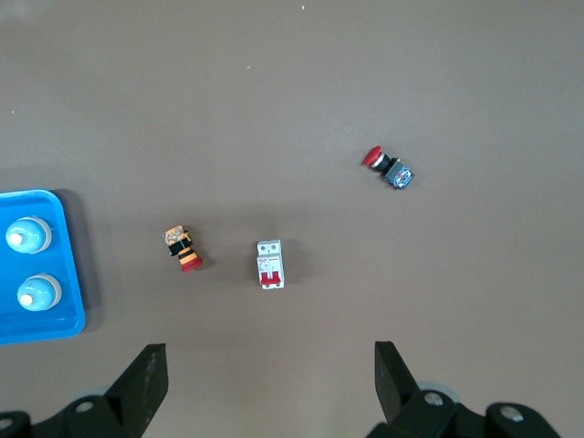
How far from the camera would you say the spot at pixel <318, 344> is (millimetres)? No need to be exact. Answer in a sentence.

In this image, the depth of the spot at pixel <318, 344> is roughly 646 millimeters.

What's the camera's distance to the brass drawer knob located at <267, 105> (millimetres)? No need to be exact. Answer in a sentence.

I don't see a brass drawer knob.

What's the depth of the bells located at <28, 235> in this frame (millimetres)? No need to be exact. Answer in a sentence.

The scene depth at the bells located at <28, 235> is 583 millimeters.

